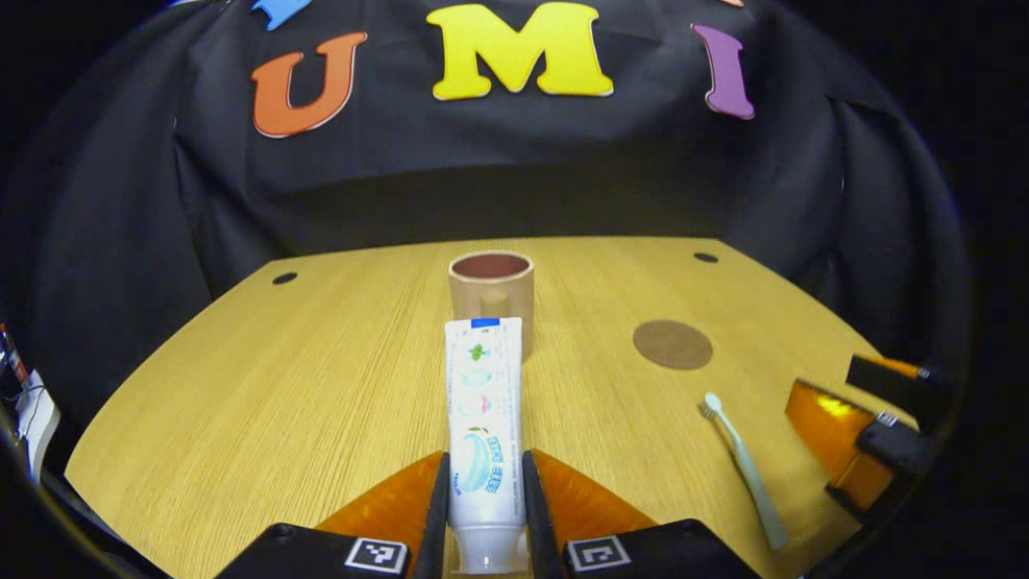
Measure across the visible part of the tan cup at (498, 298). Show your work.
Physical size ≈ 6.8 cm
Edge pixels: (451, 298), (534, 298)
Size in pixels = 534 - 451 = 83 px
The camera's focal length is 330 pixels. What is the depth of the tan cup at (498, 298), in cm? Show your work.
Depth = focal length * physical size / size in pixels = 330 * 6.8 / 83 = 27.0 cm
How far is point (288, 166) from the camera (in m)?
0.530
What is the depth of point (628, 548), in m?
0.061
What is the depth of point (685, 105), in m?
0.436
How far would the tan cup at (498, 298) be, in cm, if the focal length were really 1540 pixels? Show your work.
Depth = focal length * physical size / size in pixels = 1540 * 6.8 / 83 = 126.2 cm
